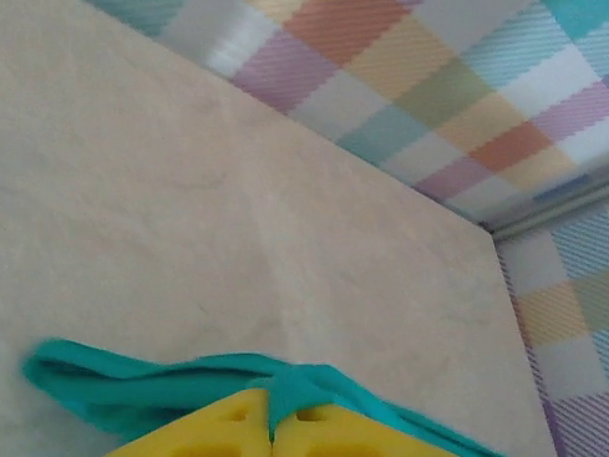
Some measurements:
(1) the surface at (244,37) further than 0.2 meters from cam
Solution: Yes.
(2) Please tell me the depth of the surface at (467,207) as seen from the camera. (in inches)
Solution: Approximately 33.0 inches.
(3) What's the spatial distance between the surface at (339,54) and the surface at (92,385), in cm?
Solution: Approximately 39.9 centimeters.
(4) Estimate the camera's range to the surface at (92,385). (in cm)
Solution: Approximately 24.5 centimeters.
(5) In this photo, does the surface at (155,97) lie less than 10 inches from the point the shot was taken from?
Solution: No.
